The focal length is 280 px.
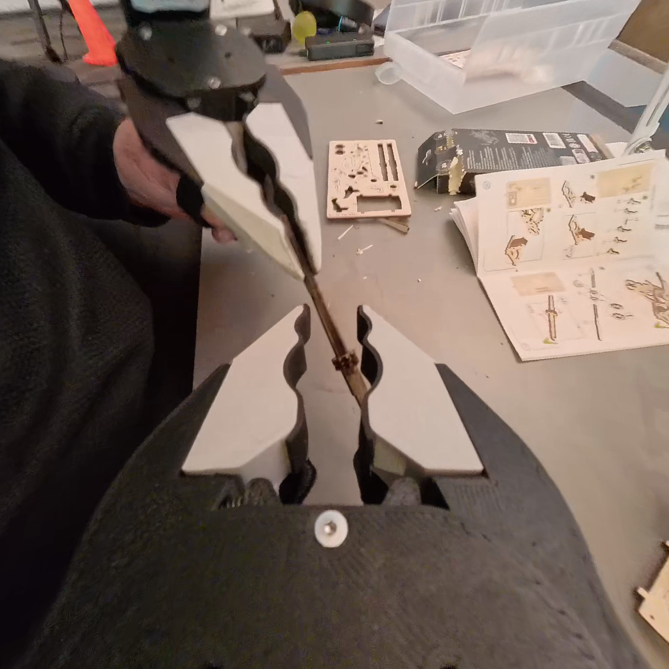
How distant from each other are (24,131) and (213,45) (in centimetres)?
15.1

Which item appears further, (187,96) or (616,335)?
(616,335)

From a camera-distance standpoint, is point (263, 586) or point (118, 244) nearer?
point (263, 586)

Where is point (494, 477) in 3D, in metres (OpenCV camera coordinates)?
(0.035, 0.031, 0.062)

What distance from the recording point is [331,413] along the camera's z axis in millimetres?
202

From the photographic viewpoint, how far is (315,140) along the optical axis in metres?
0.399

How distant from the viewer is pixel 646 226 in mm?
258

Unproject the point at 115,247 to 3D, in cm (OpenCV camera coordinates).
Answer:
(-20.9, -8.2, 26.7)

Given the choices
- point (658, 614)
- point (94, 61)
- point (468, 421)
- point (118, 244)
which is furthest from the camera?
point (94, 61)

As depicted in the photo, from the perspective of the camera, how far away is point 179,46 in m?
0.151

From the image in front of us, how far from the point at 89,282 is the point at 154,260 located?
13.2cm

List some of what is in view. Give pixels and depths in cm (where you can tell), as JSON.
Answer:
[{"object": "black box", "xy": [507, 152], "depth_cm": 31.6}, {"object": "open instruction booklet", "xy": [579, 260], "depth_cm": 26.0}, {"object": "punched wooden sheet", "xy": [367, 181], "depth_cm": 33.6}, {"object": "small gear collar", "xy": [345, 361], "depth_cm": 15.3}, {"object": "clear plastic case", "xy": [489, 54]}, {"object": "thin wooden axle rod", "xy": [327, 325], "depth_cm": 15.3}]

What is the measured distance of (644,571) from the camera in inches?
6.01

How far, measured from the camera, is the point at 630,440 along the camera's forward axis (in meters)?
0.187

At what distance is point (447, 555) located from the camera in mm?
46

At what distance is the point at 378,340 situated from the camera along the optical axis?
0.105 metres

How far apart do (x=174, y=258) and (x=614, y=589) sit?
402 millimetres

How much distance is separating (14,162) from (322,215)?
23.2 cm
